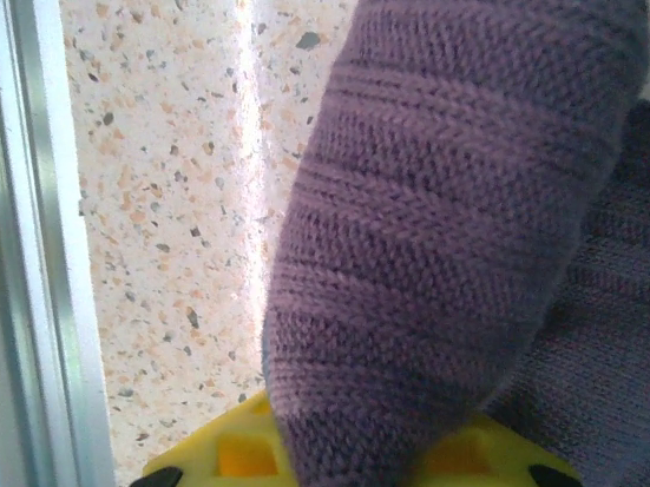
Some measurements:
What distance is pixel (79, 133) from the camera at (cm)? Pixel (79, 133) sits about 12 cm away.
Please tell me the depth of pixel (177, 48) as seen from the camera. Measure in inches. Maybe 4 in.
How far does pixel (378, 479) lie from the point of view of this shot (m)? 0.06 m, roughly.
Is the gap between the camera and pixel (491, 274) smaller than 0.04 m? no
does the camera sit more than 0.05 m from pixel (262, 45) yes
